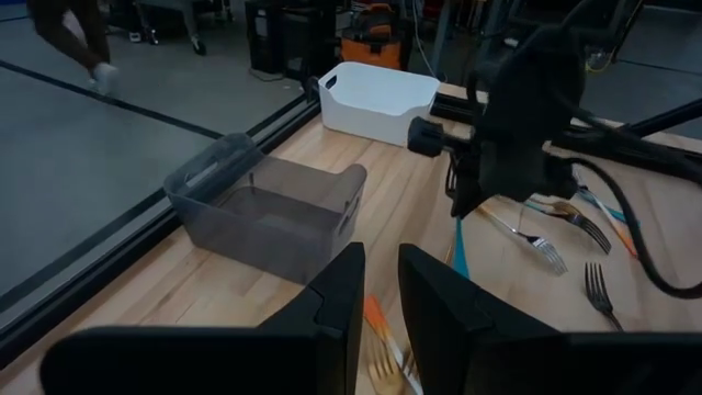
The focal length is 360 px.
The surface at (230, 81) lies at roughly 2.81 metres from the camera.
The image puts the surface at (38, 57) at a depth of 2.92 metres.
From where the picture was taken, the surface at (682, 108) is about 0.55 metres away.
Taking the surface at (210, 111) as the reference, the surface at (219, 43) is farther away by 1.05 metres.
